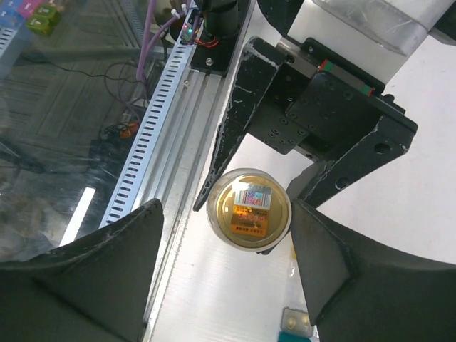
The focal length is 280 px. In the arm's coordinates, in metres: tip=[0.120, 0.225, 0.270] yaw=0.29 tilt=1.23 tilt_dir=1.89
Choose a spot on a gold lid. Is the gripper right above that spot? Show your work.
Gold lid: pixel (249, 209)
Where the gripper would land: (226, 205)
Offset right in the image ≈ 0.012 m
Offset up in the image ≈ -0.004 m
Image right, in the arm's axes = (cos(yaw), sin(yaw)) = (cos(0.29), sin(0.29)) = (0.958, 0.286)
Image up, in the arm's axes = (-sin(yaw), cos(yaw)) = (-0.286, 0.958)
Move = offset right × image right + offset up × image up = 0.012 × (0.958, 0.286) + (-0.004) × (-0.286, 0.958) = (0.013, 0.000) m
Goal = tip + move = (0.120, 0.225) + (0.013, 0.000) = (0.133, 0.225) m
Distance to move = √(0.013² + 0.000²) = 0.013 m
Lined up (within 0.02 m)? 0.013 < 0.02, so yes
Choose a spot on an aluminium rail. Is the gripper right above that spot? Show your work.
Aluminium rail: pixel (178, 114)
Where the gripper would land: (226, 205)
Offset right in the image ≈ -0.102 m
Offset up in the image ≈ 0.221 m
Image right, in the arm's axes = (cos(yaw), sin(yaw)) = (cos(0.29), sin(0.29)) = (0.958, 0.286)
Image up, in the arm's axes = (-sin(yaw), cos(yaw)) = (-0.286, 0.958)
Move = offset right × image right + offset up × image up = -0.102 × (0.958, 0.286) + 0.221 × (-0.286, 0.958) = (-0.161, 0.183) m
Goal = tip + move = (0.120, 0.225) + (-0.161, 0.183) = (-0.041, 0.408) m
Distance to move = √((-0.161)² + 0.183²) = 0.244 m
Lined up (within 0.02 m)? 0.244 ≥ 0.02, so no
